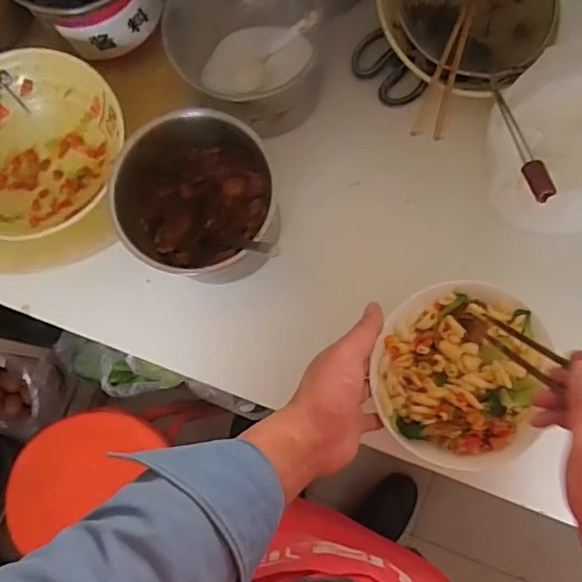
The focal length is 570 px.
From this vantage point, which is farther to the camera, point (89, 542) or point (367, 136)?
point (367, 136)

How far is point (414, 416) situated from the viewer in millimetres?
508

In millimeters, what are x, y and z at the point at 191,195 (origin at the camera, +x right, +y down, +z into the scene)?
(-100, -96, 612)

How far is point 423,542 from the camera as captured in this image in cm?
117.4

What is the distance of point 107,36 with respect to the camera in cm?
62.0

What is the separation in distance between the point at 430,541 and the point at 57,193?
3.266 feet

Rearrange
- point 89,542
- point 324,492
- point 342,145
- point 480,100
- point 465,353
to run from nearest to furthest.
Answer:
1. point 89,542
2. point 465,353
3. point 480,100
4. point 342,145
5. point 324,492

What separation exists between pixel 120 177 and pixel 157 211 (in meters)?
0.091

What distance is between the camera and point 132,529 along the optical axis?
32.7cm

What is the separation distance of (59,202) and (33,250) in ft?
0.183

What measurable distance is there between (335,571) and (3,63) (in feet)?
1.869

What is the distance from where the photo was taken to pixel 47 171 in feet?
2.107

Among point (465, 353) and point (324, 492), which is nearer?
point (465, 353)

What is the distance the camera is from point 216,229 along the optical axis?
601 millimetres

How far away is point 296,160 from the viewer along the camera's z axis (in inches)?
24.93

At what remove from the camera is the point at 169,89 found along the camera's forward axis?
0.667m

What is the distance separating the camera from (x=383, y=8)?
0.575 meters

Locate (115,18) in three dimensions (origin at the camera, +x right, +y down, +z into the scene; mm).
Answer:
(-168, -264, 607)

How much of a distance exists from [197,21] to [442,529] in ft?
3.450

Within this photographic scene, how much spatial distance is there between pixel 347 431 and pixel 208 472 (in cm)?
10.5

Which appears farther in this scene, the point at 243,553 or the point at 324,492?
the point at 324,492

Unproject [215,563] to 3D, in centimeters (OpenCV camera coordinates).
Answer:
(-4.5, 16.4, 33.6)

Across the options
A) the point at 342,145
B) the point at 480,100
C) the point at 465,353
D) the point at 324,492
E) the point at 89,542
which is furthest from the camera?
the point at 324,492
